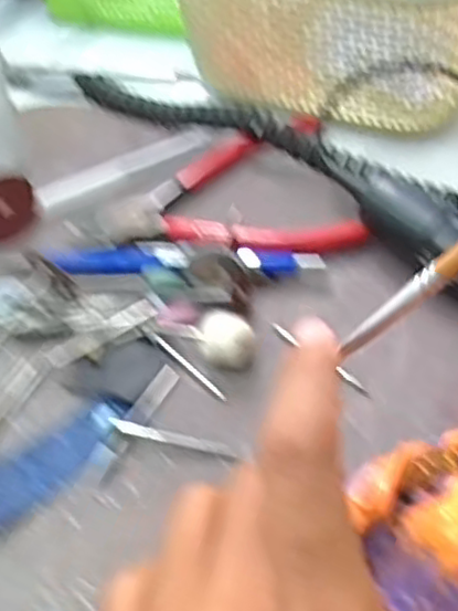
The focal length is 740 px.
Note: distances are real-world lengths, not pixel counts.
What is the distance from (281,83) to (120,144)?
0.09m

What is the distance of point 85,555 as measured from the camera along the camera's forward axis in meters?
0.24

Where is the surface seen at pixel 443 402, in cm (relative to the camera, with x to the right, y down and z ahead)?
(7.5, 3.3, 26.2)

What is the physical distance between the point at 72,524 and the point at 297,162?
18.4 centimetres

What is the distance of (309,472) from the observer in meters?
0.16

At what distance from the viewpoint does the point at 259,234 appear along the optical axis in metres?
0.32

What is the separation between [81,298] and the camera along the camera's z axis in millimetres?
307

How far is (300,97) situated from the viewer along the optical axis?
0.37 m

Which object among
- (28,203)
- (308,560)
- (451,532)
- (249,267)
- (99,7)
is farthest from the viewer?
(99,7)

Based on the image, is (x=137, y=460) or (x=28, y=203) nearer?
(x=137, y=460)

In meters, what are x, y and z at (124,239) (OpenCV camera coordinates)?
(-0.046, -0.030, 0.328)

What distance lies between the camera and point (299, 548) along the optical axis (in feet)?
0.51

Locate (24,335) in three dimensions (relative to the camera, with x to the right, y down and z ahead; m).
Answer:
(-0.079, 0.010, 0.301)

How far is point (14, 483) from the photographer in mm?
256

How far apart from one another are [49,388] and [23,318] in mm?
37

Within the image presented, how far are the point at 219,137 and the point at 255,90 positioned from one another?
3.9cm

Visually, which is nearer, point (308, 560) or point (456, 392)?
point (308, 560)

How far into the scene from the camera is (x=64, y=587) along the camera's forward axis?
236mm

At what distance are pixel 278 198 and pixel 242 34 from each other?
87mm

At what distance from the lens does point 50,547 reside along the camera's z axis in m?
0.24

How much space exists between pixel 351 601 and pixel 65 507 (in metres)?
0.12

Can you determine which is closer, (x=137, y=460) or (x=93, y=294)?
(x=137, y=460)

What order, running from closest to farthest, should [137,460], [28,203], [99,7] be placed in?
[137,460], [28,203], [99,7]
